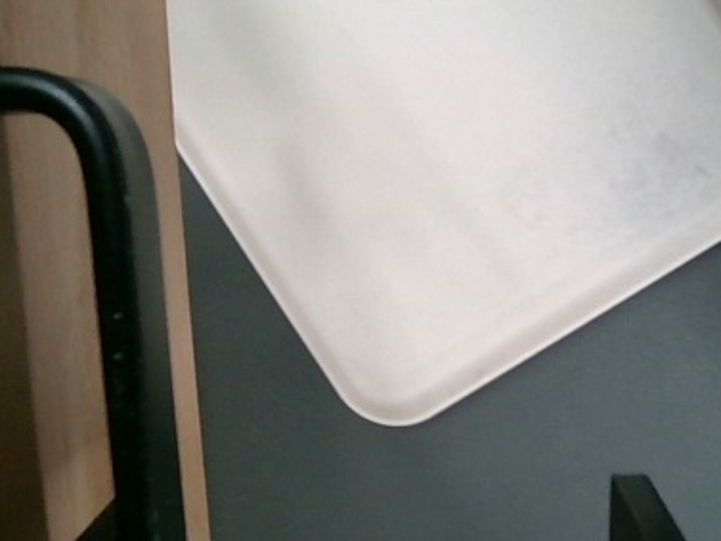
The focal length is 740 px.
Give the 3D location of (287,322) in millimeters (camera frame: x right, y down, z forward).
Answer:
(-38, 27, 403)

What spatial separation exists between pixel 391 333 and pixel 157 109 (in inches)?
8.33

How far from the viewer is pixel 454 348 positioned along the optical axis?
1.276 ft

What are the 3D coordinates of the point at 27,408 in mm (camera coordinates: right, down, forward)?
(-62, 26, 146)

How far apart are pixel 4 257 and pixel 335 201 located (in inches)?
9.94

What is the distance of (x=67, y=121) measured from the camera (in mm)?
118

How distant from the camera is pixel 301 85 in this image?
1.245ft

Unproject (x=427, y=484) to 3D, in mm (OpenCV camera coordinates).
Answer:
(37, 116, 405)

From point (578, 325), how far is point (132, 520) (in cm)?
29.9

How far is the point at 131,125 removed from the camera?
0.403ft

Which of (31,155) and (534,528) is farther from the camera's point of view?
(534,528)

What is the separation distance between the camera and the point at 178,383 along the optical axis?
199 millimetres

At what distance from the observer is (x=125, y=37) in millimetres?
194

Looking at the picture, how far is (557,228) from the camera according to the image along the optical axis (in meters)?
0.371

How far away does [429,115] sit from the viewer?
1.220ft

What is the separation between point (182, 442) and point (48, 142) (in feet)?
0.279

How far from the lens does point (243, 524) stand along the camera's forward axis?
1.401 feet

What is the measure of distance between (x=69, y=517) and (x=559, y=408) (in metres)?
0.283

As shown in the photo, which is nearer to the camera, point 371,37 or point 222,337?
point 371,37

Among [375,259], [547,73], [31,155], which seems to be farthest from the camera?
[375,259]

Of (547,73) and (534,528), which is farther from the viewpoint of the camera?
(534,528)

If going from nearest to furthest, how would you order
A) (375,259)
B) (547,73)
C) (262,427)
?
(547,73) < (375,259) < (262,427)

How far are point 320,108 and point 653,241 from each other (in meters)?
0.184
